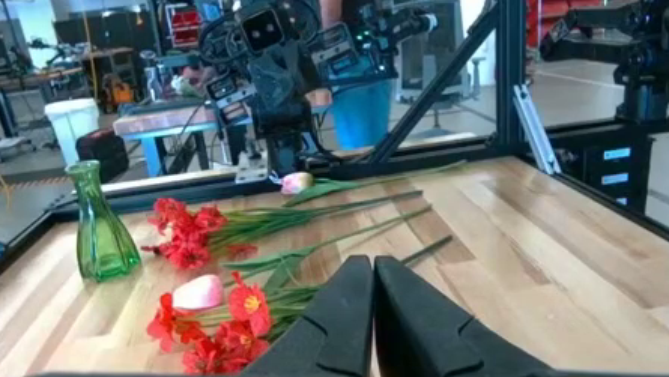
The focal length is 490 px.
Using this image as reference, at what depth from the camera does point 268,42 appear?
59.1cm

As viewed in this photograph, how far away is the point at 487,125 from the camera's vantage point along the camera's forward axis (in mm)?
1037

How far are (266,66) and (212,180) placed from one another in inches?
12.63

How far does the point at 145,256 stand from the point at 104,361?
0.678 feet

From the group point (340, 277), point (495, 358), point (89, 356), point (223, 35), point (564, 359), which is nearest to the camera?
point (495, 358)

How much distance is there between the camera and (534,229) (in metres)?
0.545

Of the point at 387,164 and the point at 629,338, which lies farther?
the point at 387,164

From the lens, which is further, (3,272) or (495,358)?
(3,272)

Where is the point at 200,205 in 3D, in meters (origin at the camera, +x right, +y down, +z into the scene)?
(-0.210, 0.026, 0.764)

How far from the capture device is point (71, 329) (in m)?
0.459

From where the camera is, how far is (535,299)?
42.2cm

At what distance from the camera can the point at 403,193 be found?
0.701 meters

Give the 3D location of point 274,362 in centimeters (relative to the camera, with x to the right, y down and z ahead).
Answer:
(-0.8, 2.2, 6.1)

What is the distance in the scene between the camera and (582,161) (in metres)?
0.818

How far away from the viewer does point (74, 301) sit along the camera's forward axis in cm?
51.3

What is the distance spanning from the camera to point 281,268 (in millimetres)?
520

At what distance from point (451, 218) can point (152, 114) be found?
1586 mm

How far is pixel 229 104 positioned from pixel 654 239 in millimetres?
484

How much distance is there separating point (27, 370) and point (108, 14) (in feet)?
14.707

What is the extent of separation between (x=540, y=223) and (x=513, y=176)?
162 mm

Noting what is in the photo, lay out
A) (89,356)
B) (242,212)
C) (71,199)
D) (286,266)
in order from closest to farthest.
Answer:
1. (89,356)
2. (286,266)
3. (242,212)
4. (71,199)

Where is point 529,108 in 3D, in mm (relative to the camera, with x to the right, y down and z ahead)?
(301, -123, 753)

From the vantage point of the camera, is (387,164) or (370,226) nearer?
(370,226)
